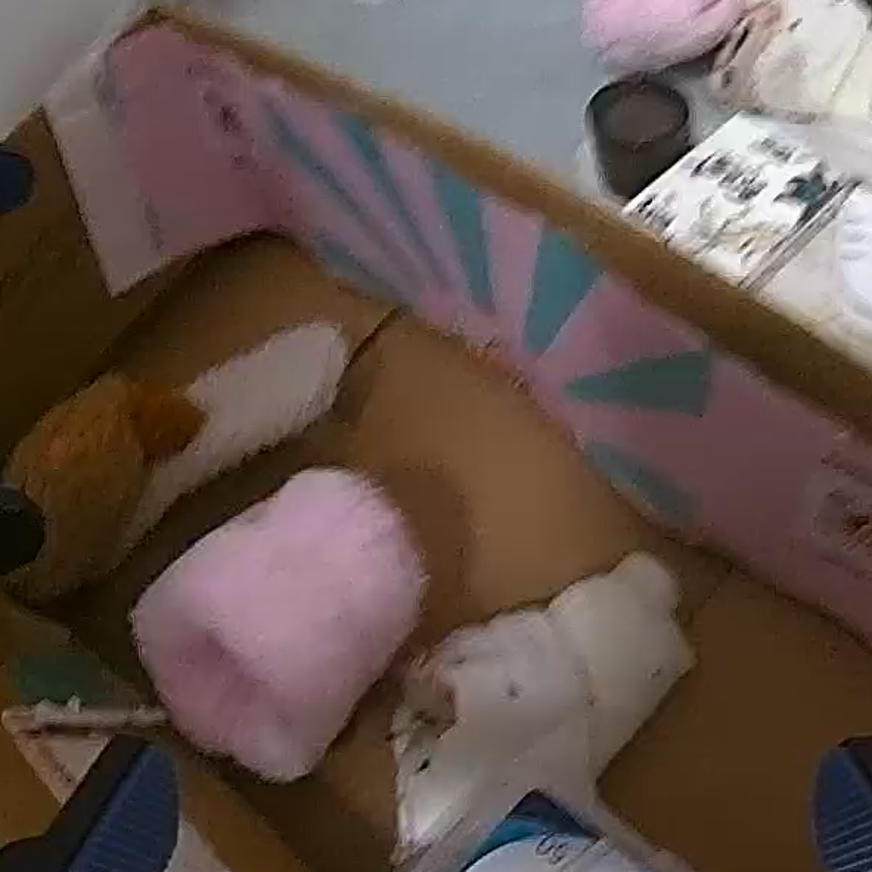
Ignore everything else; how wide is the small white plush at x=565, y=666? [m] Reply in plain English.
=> The small white plush at x=565, y=666 is approximately 0.050 m in width.
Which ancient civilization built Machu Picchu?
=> The Inca
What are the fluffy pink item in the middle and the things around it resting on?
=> They are resting on the brown bottom of an open cardboard box.
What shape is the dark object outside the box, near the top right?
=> It is round, like a short cylinder.
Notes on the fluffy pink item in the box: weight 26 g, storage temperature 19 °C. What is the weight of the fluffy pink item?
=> The fluffy pink item weighs 26 g.
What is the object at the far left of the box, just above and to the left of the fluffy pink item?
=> It is a furry orange-brown and white item that looks like a soft toy.
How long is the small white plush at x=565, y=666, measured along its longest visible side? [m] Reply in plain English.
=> Taking its longest dimension, the small white plush at x=565, y=666 measures about 0.079 m.
